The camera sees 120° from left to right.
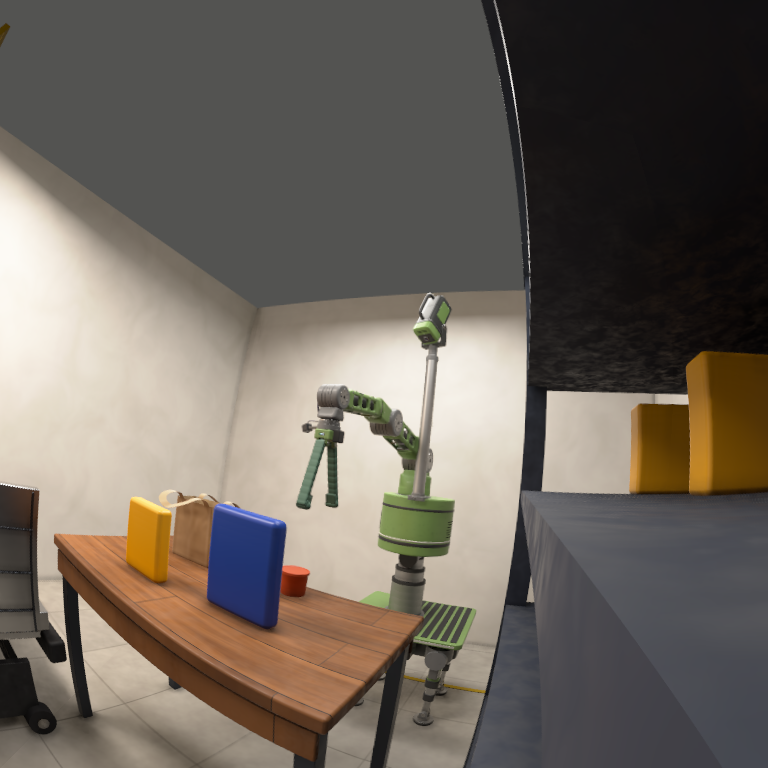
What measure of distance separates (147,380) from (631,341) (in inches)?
117.86

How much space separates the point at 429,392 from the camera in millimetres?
1640

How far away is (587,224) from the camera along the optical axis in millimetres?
398

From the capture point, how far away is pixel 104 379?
210.5cm

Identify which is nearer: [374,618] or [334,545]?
[374,618]

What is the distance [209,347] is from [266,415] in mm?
824

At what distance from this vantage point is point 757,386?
424 millimetres

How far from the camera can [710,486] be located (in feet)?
1.406

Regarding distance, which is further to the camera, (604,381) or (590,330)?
(604,381)

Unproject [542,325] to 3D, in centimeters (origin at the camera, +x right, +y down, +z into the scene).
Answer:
(32.9, -12.2, 71.0)

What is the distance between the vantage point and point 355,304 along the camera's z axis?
3233mm

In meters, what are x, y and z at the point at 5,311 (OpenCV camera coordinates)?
(-2.292, -0.439, 1.348)

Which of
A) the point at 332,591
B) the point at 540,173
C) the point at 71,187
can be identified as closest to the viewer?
the point at 540,173

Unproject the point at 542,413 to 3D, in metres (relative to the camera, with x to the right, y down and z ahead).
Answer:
(0.512, 0.095, 1.111)

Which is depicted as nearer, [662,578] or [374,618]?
[662,578]

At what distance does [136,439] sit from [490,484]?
104.66 inches

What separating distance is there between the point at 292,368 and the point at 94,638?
267.7cm

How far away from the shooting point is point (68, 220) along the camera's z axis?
5.483ft

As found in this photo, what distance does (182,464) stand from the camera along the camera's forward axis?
2800 mm

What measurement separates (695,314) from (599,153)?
0.457m

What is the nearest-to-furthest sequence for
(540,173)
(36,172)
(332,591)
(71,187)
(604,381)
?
(540,173) < (604,381) < (36,172) < (71,187) < (332,591)

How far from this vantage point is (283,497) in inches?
116.80

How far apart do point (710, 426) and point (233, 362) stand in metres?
3.591
